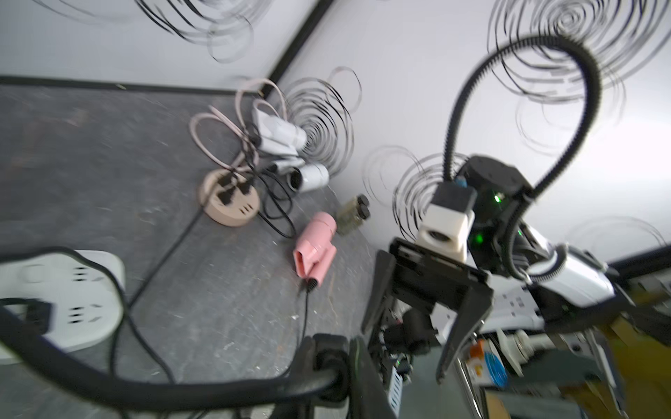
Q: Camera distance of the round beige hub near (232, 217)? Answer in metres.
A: Around 0.439 metres.
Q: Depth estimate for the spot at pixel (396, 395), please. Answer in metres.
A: Around 0.529 metres.
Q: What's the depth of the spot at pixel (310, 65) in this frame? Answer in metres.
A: Around 0.750 metres.
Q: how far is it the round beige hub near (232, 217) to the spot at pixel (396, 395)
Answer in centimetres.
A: Around 51.0 centimetres.
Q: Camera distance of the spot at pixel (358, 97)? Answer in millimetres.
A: Around 724 millimetres.
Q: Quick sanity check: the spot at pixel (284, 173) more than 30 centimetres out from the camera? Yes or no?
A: Yes.
